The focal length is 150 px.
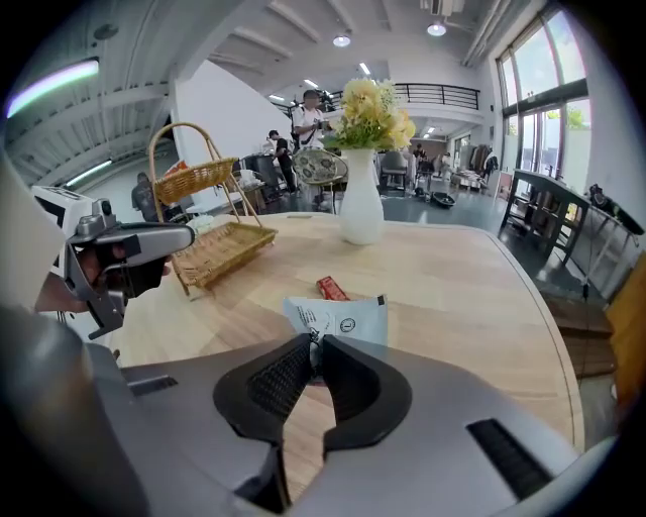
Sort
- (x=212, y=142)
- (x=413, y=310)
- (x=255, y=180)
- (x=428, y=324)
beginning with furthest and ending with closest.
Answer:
(x=255, y=180) > (x=212, y=142) > (x=413, y=310) > (x=428, y=324)

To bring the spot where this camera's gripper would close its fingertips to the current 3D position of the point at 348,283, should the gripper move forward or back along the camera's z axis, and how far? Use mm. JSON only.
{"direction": "forward", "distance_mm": 144}

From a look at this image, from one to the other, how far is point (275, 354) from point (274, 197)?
11.287 ft

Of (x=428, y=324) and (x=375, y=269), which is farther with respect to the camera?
(x=375, y=269)

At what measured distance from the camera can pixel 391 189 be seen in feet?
9.470

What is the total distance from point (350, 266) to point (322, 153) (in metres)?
1.184

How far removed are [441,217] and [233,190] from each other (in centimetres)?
283.0

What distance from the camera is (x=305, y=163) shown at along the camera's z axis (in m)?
1.199

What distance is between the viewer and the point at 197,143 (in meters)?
1.403

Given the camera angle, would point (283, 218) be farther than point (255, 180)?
No

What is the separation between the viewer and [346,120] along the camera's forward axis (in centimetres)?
19.7

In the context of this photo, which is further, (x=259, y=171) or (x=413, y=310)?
(x=259, y=171)

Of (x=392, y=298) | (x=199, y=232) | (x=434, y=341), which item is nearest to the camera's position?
(x=434, y=341)

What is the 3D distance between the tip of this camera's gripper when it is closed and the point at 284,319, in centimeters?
11.1

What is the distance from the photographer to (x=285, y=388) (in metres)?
0.069

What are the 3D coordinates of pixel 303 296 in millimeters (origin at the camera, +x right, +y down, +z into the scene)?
(-27, 58, 237)

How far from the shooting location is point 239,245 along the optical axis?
1.249 ft

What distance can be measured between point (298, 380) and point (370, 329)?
65mm

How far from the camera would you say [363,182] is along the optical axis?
276 mm

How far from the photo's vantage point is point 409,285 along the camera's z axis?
0.744 feet

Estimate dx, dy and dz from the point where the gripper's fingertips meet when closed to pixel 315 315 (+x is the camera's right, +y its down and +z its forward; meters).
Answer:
(0.003, -0.009, 0.010)

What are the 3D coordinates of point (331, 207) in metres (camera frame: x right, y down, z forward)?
(0.160, -0.761, 2.141)

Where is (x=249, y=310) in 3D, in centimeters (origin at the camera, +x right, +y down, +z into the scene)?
(-11.2, 8.0, 22.2)

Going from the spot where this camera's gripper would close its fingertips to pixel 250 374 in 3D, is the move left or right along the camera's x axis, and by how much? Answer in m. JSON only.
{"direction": "left", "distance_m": 0.025}

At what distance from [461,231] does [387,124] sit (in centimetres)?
37.1

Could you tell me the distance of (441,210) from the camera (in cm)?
175.2

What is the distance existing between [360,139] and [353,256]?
0.215 meters
